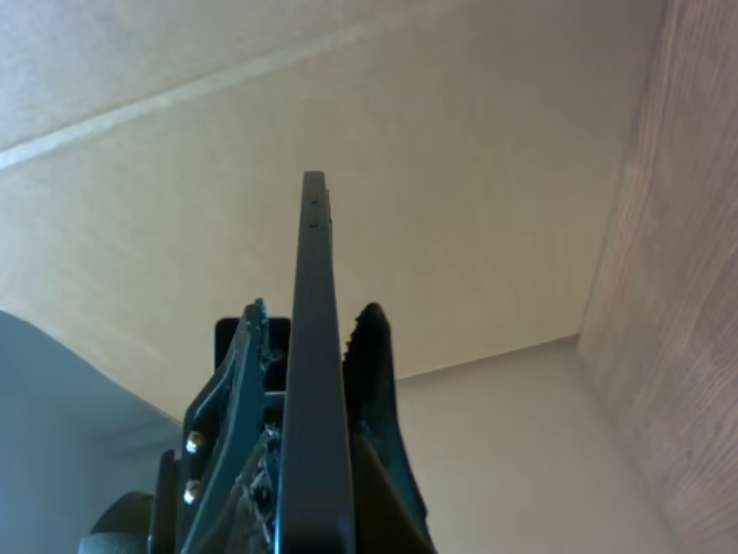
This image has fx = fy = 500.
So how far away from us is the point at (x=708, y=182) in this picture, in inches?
18.4 in
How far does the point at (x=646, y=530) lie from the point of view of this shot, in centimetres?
81.5 cm
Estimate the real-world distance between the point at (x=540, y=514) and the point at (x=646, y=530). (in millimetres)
155 mm
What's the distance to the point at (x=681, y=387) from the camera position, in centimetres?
63.9 cm
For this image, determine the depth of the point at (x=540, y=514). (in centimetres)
85.9 cm
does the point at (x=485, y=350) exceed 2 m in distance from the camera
no
